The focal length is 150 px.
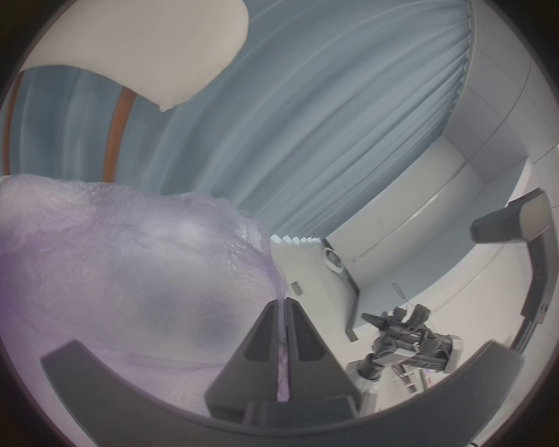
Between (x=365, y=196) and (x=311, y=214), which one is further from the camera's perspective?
(x=365, y=196)

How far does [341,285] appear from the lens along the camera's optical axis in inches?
75.09

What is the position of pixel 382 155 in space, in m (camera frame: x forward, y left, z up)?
(1.007, -0.830, 0.553)

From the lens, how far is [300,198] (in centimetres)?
98.7

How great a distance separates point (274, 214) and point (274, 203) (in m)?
0.132

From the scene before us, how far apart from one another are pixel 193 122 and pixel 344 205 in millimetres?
1553

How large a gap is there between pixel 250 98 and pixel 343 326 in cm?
182.6

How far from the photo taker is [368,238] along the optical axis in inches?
82.04

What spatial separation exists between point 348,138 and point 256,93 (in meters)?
0.556

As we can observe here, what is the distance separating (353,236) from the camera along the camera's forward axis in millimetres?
2194

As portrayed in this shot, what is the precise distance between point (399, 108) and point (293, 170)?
80.3 centimetres

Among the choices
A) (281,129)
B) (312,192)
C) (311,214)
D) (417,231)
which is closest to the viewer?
(281,129)

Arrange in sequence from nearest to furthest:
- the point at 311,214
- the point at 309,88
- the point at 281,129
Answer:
the point at 309,88 → the point at 281,129 → the point at 311,214

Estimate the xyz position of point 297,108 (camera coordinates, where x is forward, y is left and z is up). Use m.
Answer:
(0.488, -0.068, 0.443)

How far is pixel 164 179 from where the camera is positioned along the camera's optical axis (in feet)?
1.503

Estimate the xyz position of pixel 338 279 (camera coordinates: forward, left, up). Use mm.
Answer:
(1921, -809, -763)

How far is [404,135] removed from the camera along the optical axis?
89.3 centimetres

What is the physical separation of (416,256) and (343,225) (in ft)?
3.940

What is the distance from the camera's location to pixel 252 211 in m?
0.853

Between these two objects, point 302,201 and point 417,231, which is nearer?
point 302,201

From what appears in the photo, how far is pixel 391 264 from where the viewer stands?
6.272 ft

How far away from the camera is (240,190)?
0.642 metres

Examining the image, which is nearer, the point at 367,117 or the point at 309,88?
the point at 309,88
